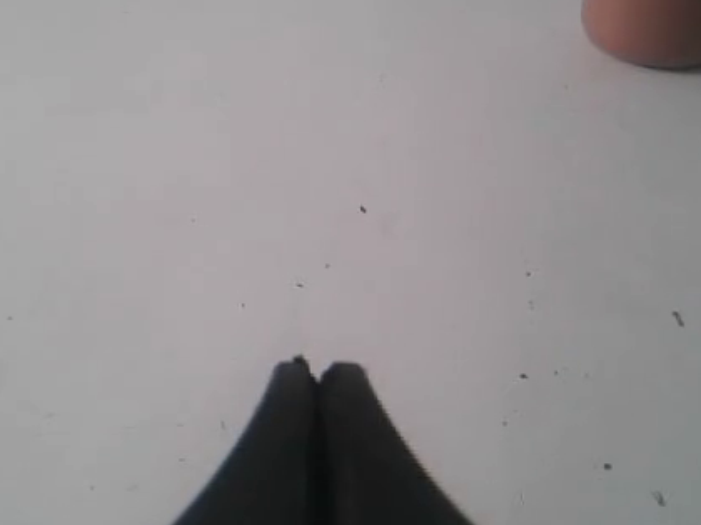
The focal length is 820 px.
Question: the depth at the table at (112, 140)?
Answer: 40.1 cm

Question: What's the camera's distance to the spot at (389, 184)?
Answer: 36.8 cm

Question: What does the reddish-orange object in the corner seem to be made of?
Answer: Possibly plastic or ceramic

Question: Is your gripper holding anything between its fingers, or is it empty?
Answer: The gripper looks empty, with its dark fingers nearly together.

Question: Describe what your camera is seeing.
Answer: Dark gripper fingers reach in from the bottom over a pale surface scattered with small dark specks and marks, with part of a reddish-orange rounded object at the top right corner.

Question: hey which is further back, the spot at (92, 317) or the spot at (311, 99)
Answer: the spot at (311, 99)

